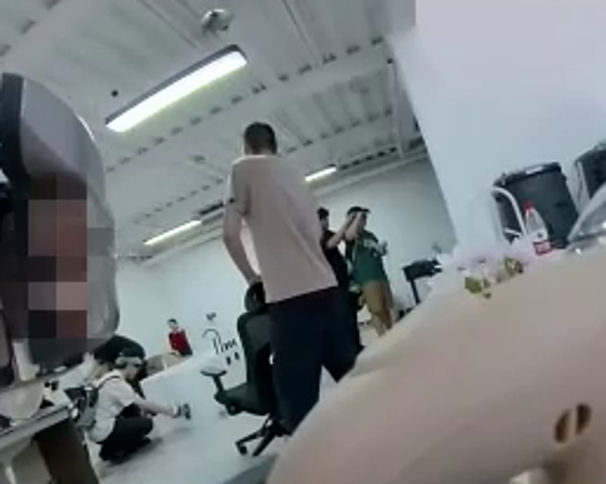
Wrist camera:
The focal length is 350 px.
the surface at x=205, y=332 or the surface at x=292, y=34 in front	The surface at x=292, y=34.
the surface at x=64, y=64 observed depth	7.2 feet.
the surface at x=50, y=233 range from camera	0.4 feet.
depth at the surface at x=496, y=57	9.0 feet.
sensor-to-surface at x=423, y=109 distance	8.7 feet.
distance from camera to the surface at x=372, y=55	10.3 feet.
